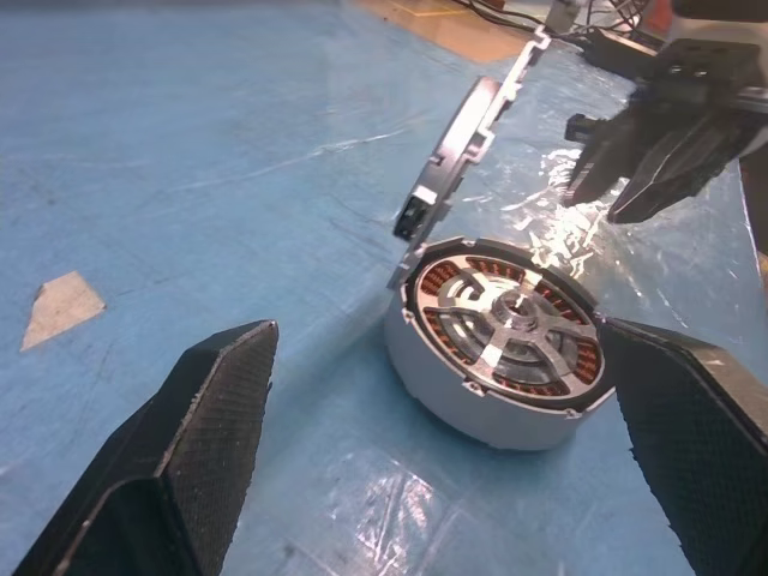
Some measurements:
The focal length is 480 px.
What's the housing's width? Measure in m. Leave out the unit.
0.08
